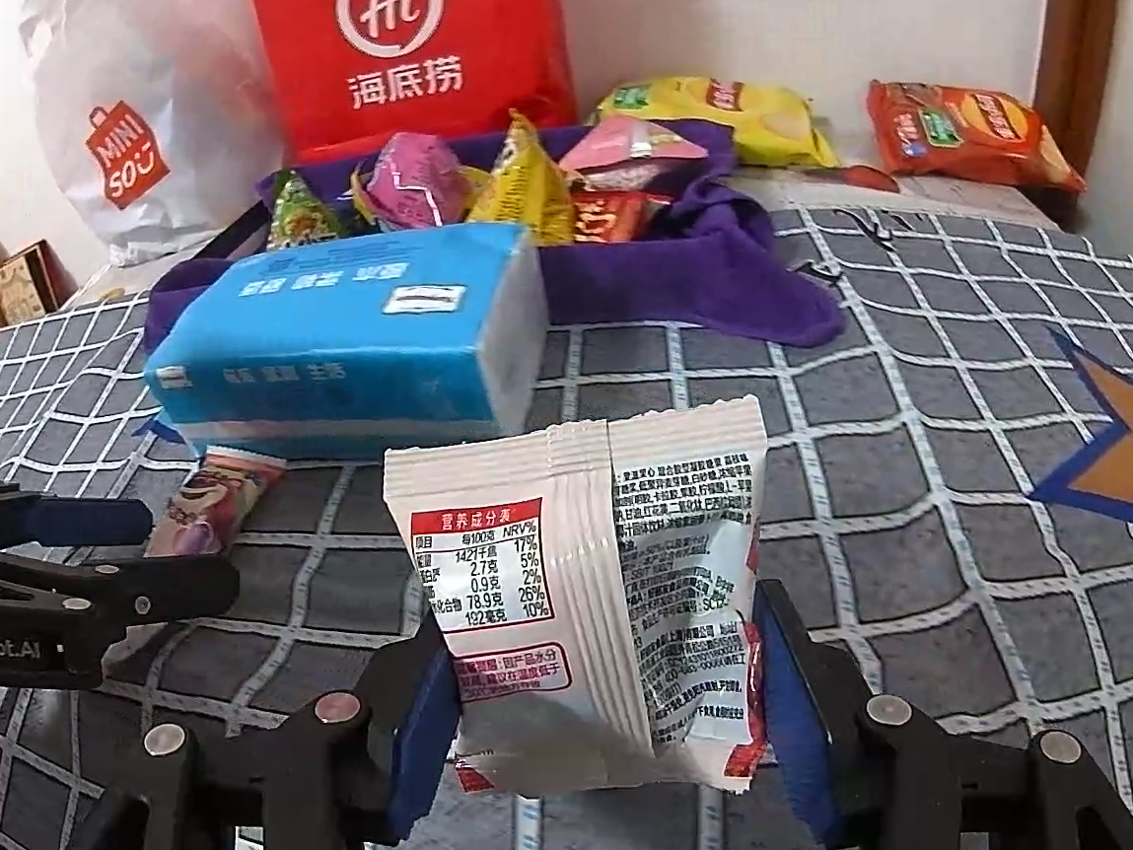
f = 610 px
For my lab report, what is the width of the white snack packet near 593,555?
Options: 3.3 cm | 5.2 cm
5.2 cm
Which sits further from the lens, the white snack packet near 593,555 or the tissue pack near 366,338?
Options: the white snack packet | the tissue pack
the tissue pack
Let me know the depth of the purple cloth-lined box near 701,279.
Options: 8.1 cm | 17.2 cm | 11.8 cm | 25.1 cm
25.1 cm
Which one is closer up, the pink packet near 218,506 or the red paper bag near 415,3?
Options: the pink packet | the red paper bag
the pink packet
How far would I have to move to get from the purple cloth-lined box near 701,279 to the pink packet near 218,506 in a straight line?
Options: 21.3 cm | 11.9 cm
21.3 cm
